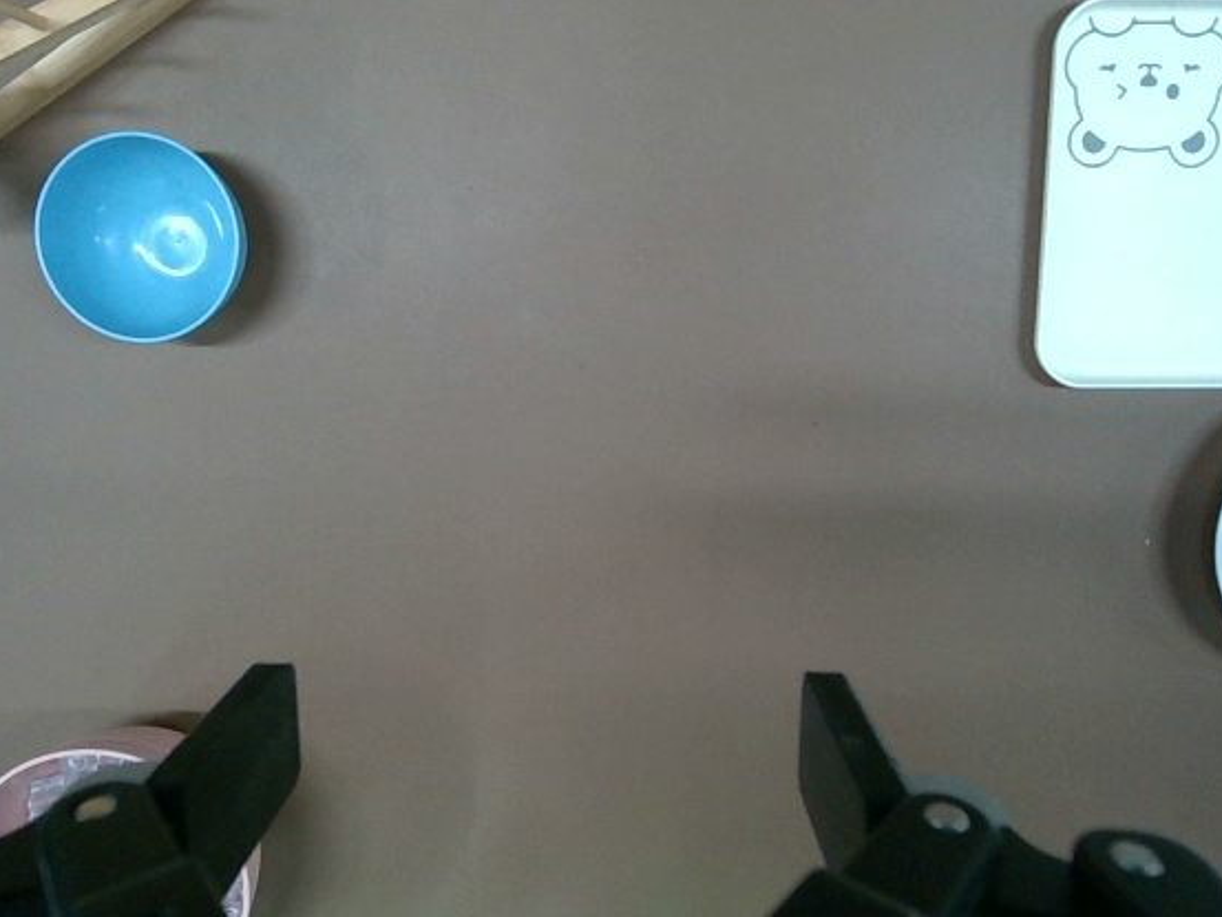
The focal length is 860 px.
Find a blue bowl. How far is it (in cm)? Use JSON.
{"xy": [142, 244], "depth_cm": 59.0}
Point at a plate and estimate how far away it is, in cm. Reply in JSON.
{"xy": [1174, 166], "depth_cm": 59.2}
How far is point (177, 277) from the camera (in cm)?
59.3
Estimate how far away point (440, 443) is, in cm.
61.9
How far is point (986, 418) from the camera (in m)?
0.617
